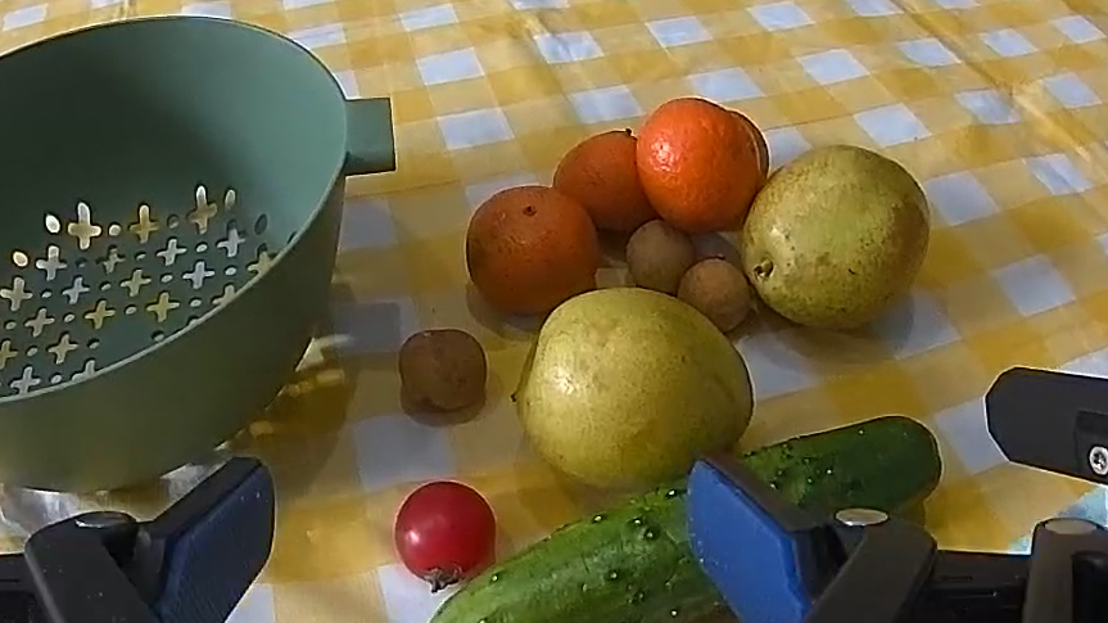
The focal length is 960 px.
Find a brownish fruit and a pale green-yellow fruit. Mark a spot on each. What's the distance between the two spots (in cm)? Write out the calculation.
Brownish fruit: pixel (656, 254), depth ~ 33.7 cm
Pale green-yellow fruit: pixel (628, 388), depth ~ 25.0 cm
Offset across the image ~ 4.2 cm
Depth offset = 33.7 - 25.0 = 8.7 cm
Distance = sqrt(offset across the image**2 + depth offset**2) = sqrt(4.2**2 + 8.7**2) = 9.7 cm
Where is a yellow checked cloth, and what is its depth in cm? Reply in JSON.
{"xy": [1099, 150], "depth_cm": 39.7}
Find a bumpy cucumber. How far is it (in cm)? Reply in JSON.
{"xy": [614, 579], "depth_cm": 22.5}
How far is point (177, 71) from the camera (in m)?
0.37
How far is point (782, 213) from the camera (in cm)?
30.5
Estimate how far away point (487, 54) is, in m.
0.48
